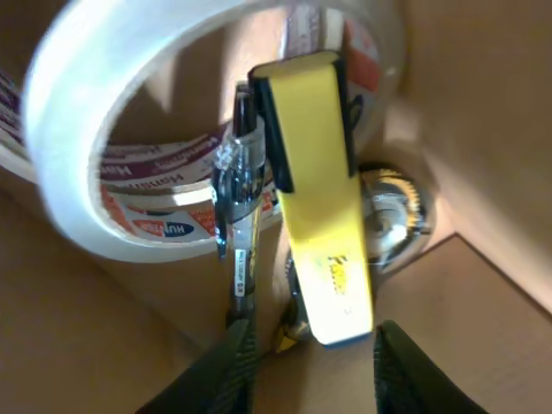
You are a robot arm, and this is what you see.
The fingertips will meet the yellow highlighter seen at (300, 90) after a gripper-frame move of 0 cm to the left, 6 cm up and 1 cm forward.
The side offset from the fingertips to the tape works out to 5 cm to the left.
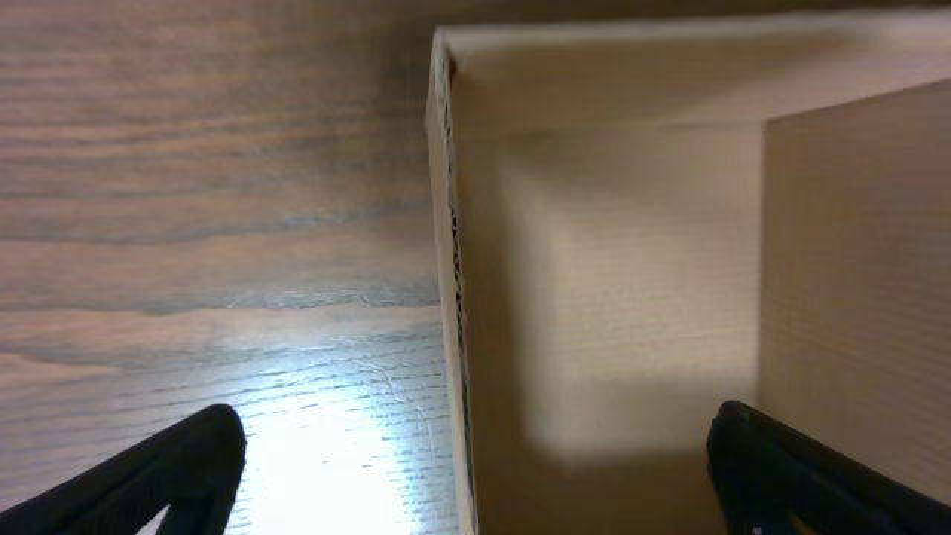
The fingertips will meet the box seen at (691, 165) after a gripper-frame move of 9 cm to the right, 3 cm up and 12 cm forward.
